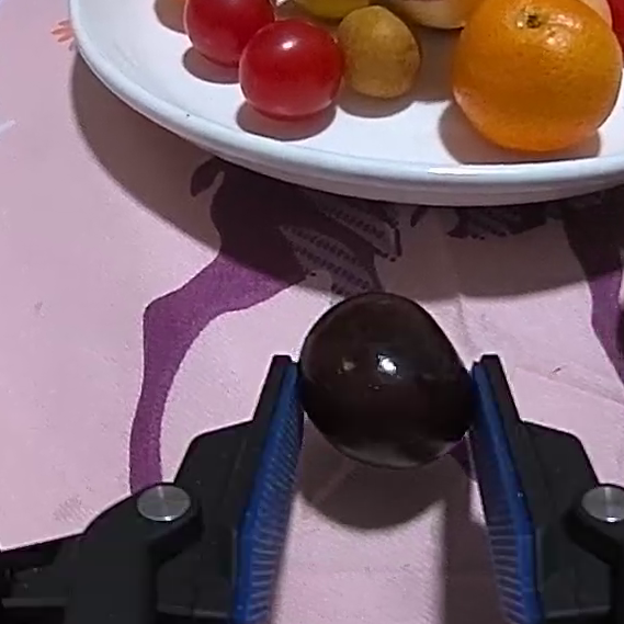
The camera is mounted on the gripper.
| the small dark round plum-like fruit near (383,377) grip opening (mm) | 27 |
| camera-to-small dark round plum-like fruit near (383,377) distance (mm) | 106 |
